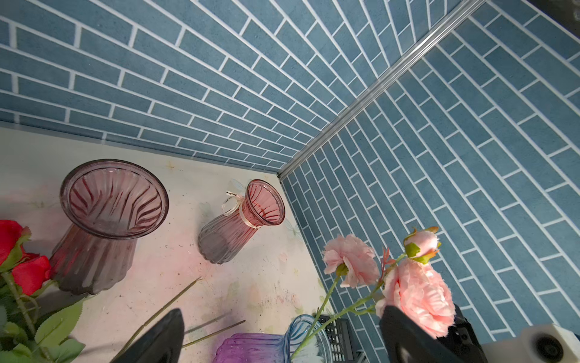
Report fingertip-to-stem at (238, 323) range. Reply in plain English. I estimate 41.0 cm.
Report fingertip-to-mauve vase at (248, 347) range. Reply in plain English. I estimate 34.1 cm.
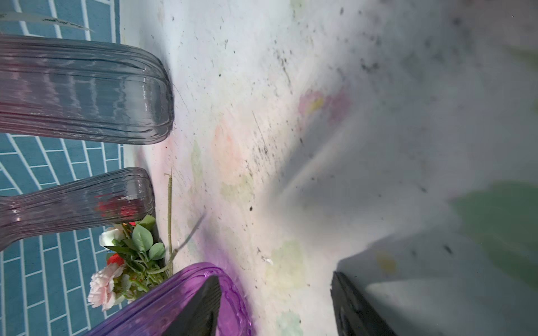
Report fingertip-to-pink rose at (101, 296) range. Reply in plain English. I estimate 43.9 cm.
Report fingertip-to-vase at (109, 198) range. Reply in plain English. I estimate 38.0 cm.
